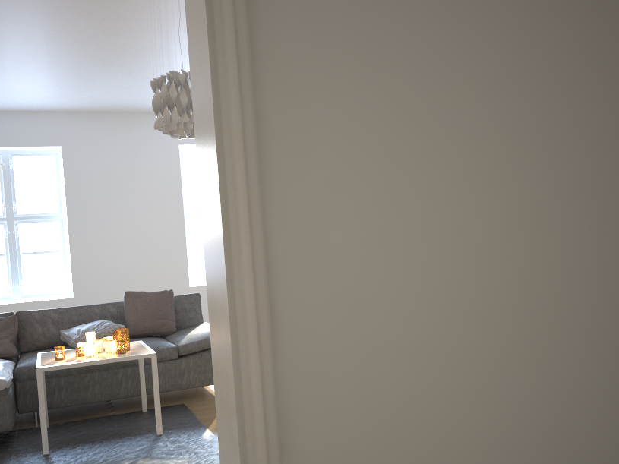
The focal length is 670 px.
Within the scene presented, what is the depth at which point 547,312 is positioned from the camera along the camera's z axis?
4.04 ft

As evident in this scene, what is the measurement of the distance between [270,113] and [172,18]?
13.8 ft

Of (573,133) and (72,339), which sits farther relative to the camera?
(72,339)

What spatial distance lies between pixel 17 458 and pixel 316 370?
11.2 feet

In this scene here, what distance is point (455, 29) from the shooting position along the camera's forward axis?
1.19 m

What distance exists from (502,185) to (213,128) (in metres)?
0.53

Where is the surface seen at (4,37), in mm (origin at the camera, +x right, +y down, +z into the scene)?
(-2256, -1435, 5100)

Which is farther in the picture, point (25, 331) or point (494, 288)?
point (25, 331)

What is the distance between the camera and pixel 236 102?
1.03 m

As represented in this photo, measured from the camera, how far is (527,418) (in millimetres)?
1206

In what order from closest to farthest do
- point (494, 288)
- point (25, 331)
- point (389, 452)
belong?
point (389, 452) → point (494, 288) → point (25, 331)

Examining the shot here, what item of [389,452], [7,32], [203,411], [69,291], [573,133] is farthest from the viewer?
[69,291]

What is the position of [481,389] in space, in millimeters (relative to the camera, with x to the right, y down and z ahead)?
(303, 278, 1174)

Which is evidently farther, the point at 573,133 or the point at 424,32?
the point at 573,133

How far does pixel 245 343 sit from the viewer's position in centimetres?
103

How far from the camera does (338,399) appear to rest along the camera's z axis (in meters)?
1.07

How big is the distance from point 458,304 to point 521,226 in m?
0.19

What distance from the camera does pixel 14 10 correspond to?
15.0 ft

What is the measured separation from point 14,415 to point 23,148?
4153 mm

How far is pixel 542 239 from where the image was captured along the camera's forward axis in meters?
1.24

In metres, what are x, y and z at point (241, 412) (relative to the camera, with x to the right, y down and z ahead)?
(-0.10, 0.28, 1.02)

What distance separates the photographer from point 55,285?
7.83 metres

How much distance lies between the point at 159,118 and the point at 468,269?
273 cm
